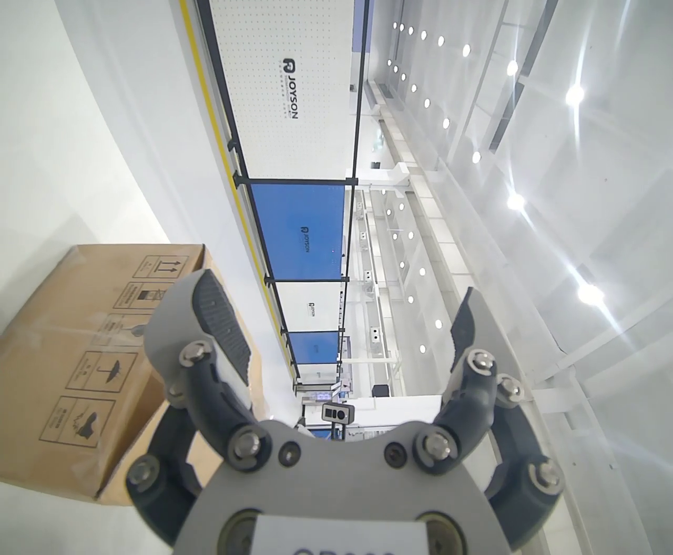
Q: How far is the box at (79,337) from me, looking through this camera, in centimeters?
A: The box at (79,337) sits about 21.6cm away.
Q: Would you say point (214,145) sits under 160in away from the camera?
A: yep
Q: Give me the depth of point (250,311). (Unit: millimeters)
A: It's roughly 2938mm from the lens.
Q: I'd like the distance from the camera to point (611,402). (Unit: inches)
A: 128.5in.
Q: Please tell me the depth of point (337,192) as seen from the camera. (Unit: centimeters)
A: About 257.0cm.
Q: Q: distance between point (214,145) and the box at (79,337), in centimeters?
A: Approximately 223.9cm.
